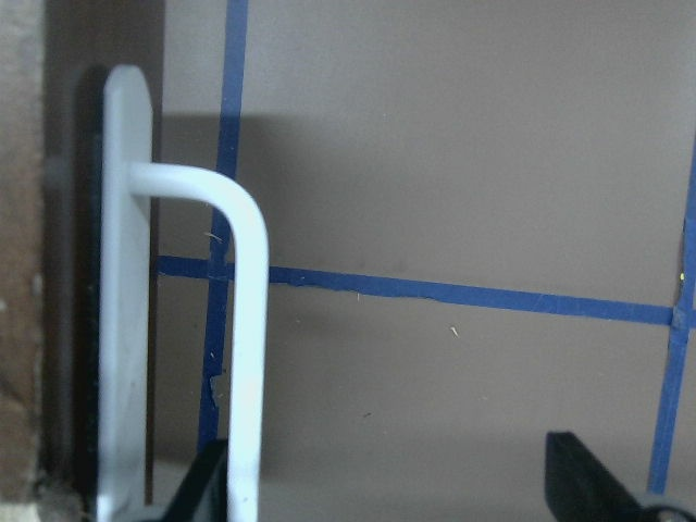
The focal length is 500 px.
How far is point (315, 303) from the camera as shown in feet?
0.851

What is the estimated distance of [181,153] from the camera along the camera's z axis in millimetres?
254

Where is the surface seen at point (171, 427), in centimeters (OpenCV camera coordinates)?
(-9.6, 8.9, 26.4)

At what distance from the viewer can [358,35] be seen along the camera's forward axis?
9.80 inches

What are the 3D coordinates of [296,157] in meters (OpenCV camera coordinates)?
(-0.029, -0.051, 0.254)

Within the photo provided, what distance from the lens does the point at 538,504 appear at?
0.268 m

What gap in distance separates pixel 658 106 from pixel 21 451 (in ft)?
0.952

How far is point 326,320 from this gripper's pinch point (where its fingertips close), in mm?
107

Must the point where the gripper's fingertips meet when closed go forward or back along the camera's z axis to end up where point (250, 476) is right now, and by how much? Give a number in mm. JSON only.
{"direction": "back", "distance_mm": 36}

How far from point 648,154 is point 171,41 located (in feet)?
0.809

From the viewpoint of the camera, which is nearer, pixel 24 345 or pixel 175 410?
pixel 24 345

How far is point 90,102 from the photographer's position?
102mm

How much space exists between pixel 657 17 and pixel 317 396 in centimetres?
25.7

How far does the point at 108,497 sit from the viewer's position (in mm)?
116

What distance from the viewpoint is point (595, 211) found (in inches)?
10.09

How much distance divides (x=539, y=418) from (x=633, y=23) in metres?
0.206

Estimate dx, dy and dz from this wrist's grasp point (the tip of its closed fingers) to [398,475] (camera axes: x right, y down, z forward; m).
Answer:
(0.013, 0.055, 0.107)

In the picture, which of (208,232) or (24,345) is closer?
(24,345)

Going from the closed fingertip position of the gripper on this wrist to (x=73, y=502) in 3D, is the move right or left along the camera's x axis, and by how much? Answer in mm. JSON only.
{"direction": "left", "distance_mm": 69}

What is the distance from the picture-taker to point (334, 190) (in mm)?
255

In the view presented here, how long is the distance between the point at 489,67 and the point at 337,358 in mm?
166

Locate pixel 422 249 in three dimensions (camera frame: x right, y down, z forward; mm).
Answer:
(35, -4, 257)

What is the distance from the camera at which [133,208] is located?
0.116 metres

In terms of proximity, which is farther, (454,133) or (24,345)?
(454,133)

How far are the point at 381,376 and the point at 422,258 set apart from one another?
65mm
